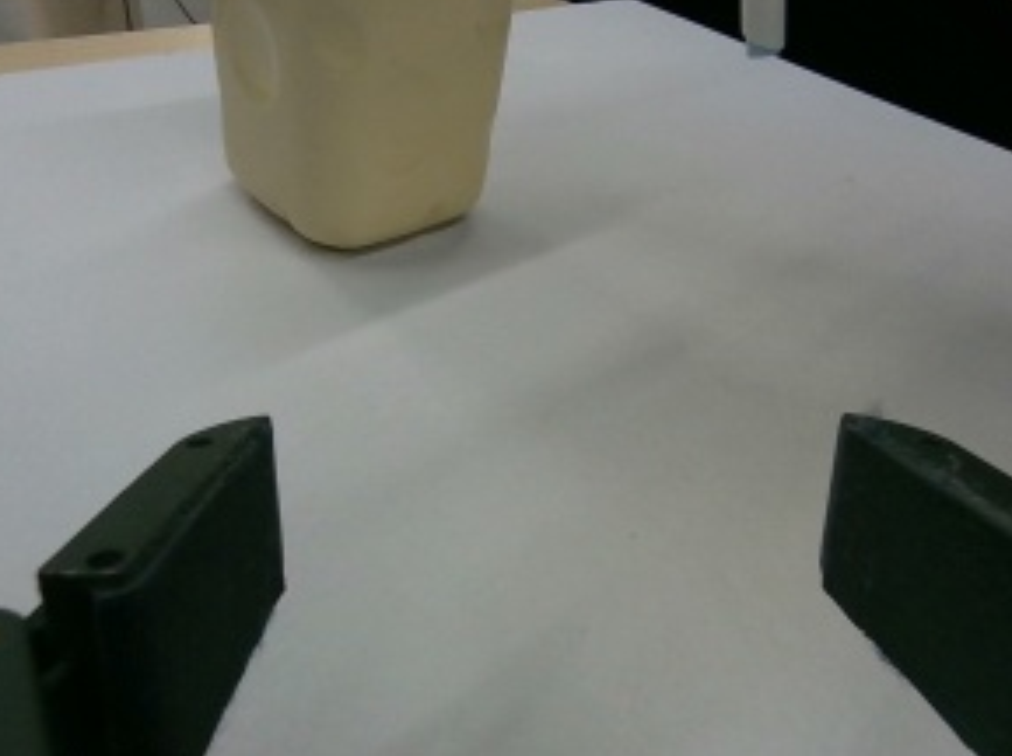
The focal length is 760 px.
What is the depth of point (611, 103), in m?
0.44
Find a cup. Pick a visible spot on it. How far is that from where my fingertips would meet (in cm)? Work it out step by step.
Where the fingertips would meet: at (558, 456), depth ≈ 11.4 cm
Cup: at (355, 99), depth ≈ 23.4 cm
Ahead = object depth - fingertip depth = 23.4 - 11.4 = 12.0 cm
Right of the fingertips ≈ -5.2 cm
Down from the fingertips ≈ -10.2 cm
Distance = √(ahead² + right² + down²) = √(12.0² + (-5.2)² + (-10.2)²) = 16.6 cm
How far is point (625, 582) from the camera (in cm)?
19.2
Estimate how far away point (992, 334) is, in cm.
31.2
